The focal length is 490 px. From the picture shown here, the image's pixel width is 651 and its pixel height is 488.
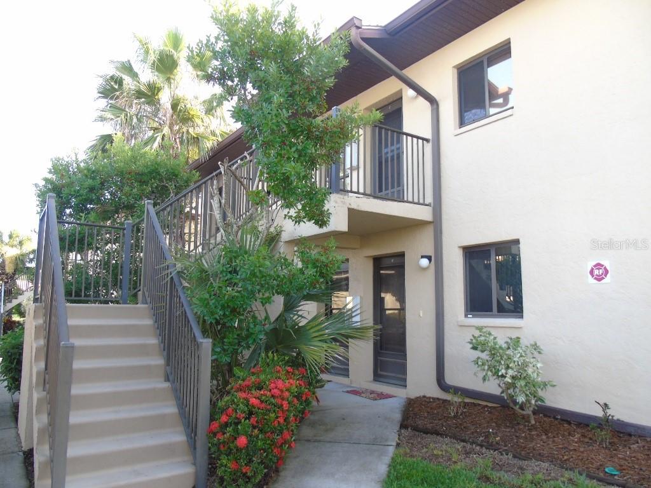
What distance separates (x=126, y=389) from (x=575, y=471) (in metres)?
4.05

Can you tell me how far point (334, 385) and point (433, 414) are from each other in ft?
8.62

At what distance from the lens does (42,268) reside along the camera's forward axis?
5566mm

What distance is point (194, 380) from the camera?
14.1 ft

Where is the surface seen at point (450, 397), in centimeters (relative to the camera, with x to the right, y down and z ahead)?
(174, 213, 680)

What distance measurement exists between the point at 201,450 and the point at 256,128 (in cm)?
308

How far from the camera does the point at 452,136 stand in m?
7.37

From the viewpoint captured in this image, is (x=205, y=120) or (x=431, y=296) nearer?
(x=431, y=296)

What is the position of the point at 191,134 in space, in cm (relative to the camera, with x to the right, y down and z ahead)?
(-403, -330, 1470)

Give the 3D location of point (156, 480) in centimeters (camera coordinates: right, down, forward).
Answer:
(-133, 187, 387)

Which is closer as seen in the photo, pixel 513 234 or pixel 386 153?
pixel 513 234

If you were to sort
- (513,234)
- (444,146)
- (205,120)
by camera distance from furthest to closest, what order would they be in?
1. (205,120)
2. (444,146)
3. (513,234)

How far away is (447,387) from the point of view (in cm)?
682

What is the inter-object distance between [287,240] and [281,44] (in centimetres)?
342

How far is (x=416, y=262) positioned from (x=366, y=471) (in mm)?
3782

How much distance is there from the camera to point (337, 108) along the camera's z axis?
6328mm

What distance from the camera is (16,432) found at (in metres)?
5.92

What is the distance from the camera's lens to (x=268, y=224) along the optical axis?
5508 millimetres

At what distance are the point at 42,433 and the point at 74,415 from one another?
10.3 inches

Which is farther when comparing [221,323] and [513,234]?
[513,234]

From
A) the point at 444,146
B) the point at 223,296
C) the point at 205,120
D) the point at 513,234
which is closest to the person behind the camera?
the point at 223,296

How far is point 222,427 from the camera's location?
12.9ft

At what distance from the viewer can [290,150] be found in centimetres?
481
